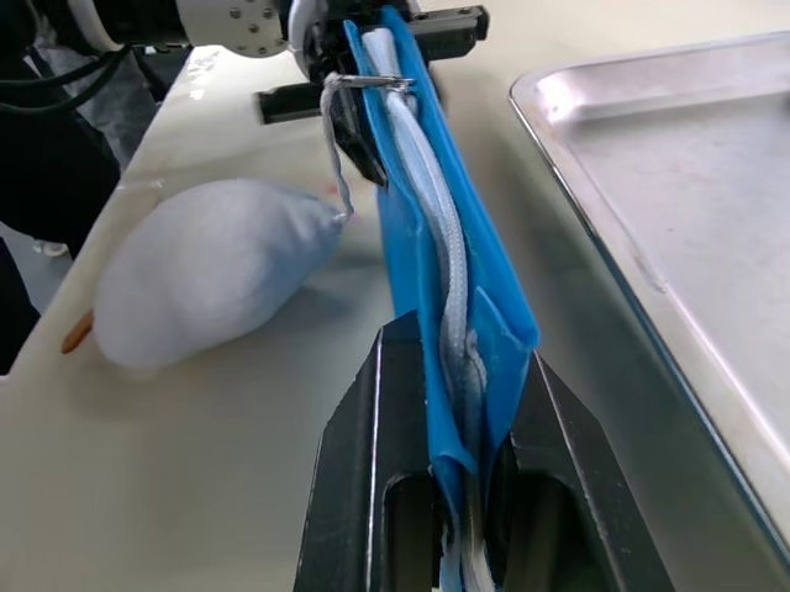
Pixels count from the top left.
1. If x were measured leftward from the right edge, which of the white puff at (217, 258) and the image centre would have the higher x, the object or the centre?
The object.
2. A person stands in front of the camera, facing it. Which of their hands, left or right, is nearer to the white puff at (217, 258)?
Right.
